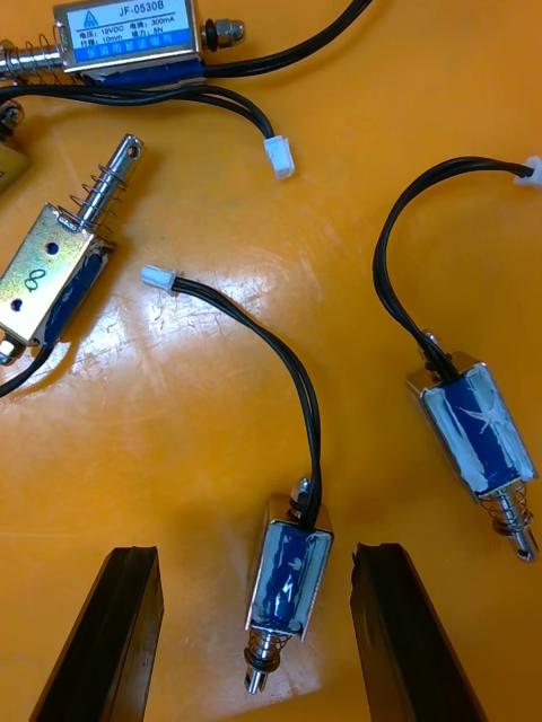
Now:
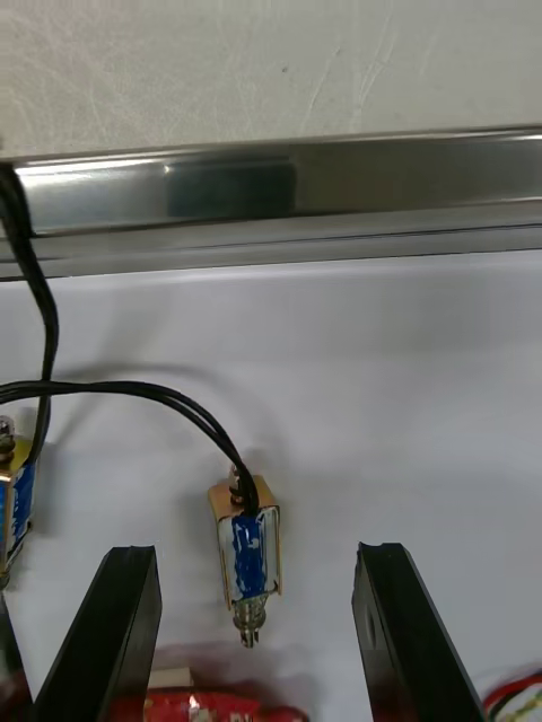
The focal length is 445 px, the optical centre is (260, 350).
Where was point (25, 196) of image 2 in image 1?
out of view
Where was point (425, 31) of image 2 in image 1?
out of view
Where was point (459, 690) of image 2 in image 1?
on the gripper
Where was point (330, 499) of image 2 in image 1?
out of view
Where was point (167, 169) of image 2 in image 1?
out of view
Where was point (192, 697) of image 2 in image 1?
out of view
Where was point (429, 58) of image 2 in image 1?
out of view
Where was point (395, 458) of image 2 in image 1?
out of view
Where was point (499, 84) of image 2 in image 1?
out of view
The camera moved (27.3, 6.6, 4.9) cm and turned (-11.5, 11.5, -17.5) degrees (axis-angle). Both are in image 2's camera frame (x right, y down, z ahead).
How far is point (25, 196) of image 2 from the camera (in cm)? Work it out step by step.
Same point in image 1: out of view, so can't triangulate
Depth by eye ≈ 7.0 cm
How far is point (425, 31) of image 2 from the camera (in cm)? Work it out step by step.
Same point in image 1: out of view, so can't triangulate
Depth by eye ≈ 9.3 cm
